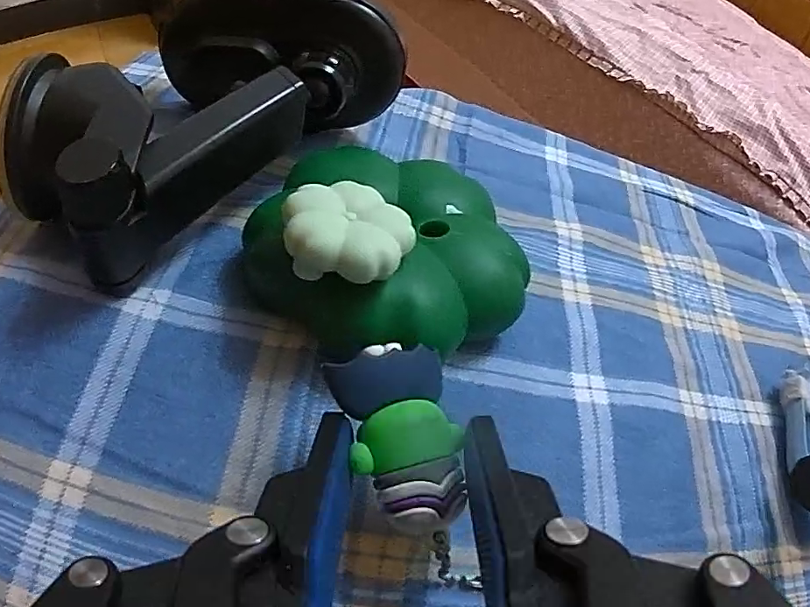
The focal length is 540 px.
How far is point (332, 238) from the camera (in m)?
0.140
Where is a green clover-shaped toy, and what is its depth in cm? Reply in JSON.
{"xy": [369, 248], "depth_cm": 14.2}
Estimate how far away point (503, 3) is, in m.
0.900
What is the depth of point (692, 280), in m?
0.237
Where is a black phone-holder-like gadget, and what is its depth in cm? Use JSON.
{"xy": [122, 185], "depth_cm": 13.0}
